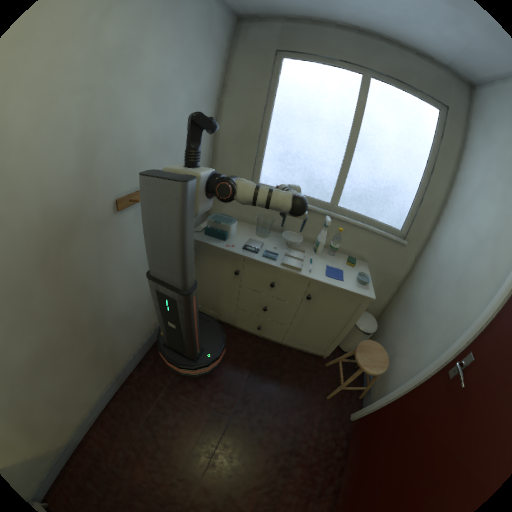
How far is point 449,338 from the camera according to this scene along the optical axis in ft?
2.189

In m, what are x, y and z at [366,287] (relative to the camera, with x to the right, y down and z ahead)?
(0.709, 0.202, 1.159)

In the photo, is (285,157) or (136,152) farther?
(285,157)

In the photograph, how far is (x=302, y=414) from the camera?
1.117 meters

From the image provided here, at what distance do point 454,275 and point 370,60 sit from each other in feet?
4.739

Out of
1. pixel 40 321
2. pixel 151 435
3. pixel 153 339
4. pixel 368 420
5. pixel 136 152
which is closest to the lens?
pixel 40 321

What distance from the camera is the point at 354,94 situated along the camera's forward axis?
92.8 centimetres

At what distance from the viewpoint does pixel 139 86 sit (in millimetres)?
563

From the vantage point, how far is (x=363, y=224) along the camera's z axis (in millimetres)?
1294

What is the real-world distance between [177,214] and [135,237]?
52.9 centimetres

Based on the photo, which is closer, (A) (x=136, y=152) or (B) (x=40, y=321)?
(B) (x=40, y=321)

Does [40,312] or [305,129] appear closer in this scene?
[40,312]

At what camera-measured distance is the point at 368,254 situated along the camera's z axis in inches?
55.63

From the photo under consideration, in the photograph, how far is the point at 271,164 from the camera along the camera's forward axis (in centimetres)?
137.8

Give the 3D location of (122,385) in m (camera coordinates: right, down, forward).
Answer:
(-0.962, 0.934, 1.026)

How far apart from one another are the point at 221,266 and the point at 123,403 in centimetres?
124.4

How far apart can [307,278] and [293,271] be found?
0.094 metres

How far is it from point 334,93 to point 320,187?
70.2cm

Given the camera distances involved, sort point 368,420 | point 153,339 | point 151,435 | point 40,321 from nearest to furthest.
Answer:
point 40,321 → point 151,435 → point 368,420 → point 153,339

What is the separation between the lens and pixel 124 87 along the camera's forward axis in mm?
500

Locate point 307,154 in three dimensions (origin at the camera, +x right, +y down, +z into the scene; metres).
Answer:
(0.359, -0.707, 1.260)

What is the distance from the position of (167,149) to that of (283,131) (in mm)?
790

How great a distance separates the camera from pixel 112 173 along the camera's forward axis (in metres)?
0.673
